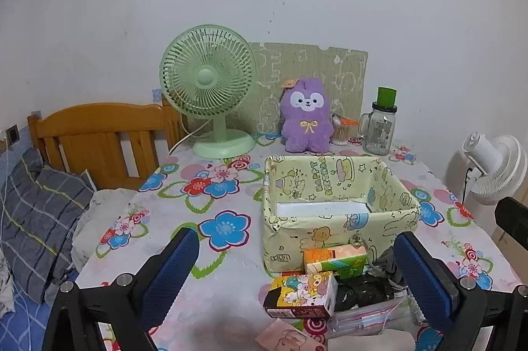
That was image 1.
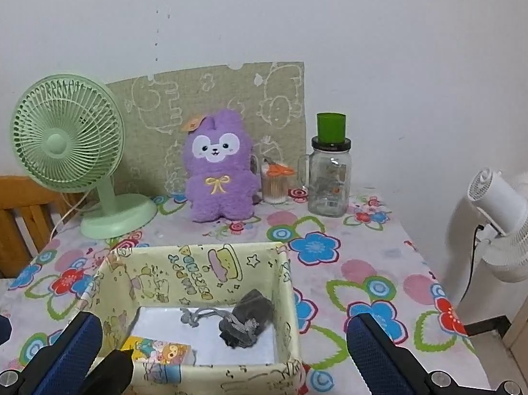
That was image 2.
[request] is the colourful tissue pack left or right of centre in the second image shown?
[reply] left
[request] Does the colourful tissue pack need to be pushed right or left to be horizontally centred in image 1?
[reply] left
